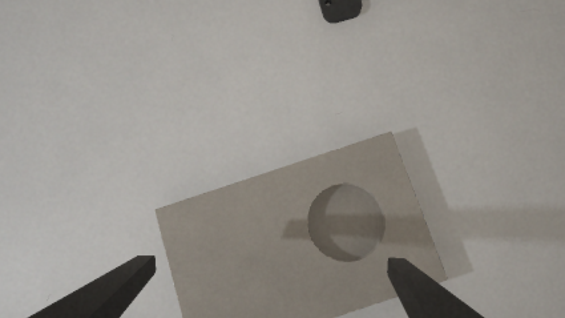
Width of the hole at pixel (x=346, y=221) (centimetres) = 4
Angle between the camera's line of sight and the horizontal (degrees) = 79
